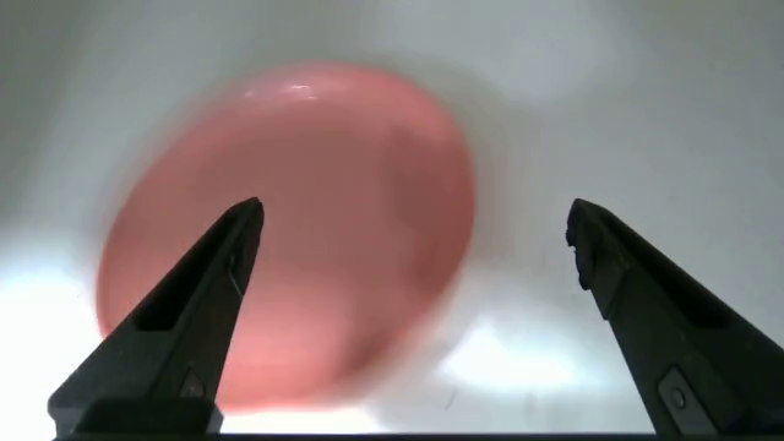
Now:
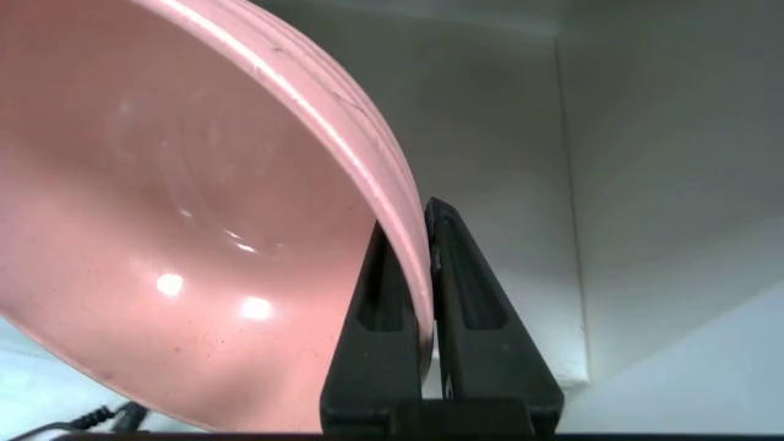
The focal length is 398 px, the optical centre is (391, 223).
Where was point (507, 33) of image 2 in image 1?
out of view
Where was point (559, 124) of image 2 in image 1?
out of view
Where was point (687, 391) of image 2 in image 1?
out of view
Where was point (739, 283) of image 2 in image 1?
out of view
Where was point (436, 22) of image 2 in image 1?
out of view
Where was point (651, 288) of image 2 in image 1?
out of view
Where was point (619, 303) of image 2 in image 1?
out of view
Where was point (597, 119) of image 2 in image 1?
out of view
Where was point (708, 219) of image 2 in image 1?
out of view
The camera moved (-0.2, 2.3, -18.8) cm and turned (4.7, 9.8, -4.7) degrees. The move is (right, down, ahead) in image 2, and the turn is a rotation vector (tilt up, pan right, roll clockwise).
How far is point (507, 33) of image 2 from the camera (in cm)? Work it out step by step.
In image 1: out of view, so can't triangulate
Depth by eye ≈ 50.0 cm
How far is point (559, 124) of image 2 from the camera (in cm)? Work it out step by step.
In image 1: out of view, so can't triangulate
Depth by eye ≈ 40.3 cm
